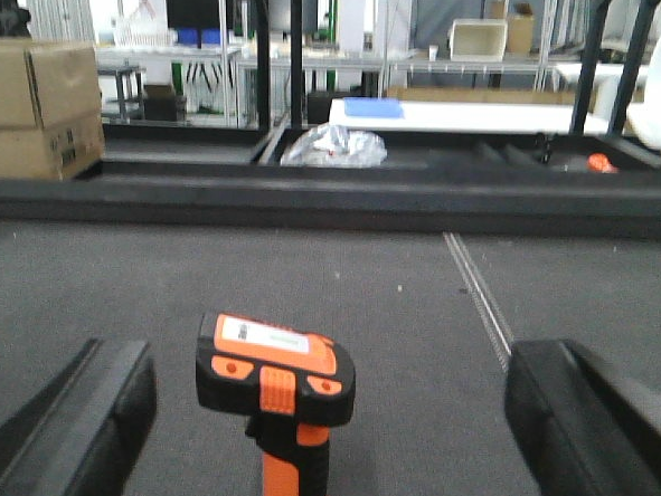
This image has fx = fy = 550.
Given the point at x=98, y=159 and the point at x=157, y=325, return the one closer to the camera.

the point at x=157, y=325

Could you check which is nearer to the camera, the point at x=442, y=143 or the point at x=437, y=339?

the point at x=437, y=339

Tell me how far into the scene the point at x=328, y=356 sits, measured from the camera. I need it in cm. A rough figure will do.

about 35 cm

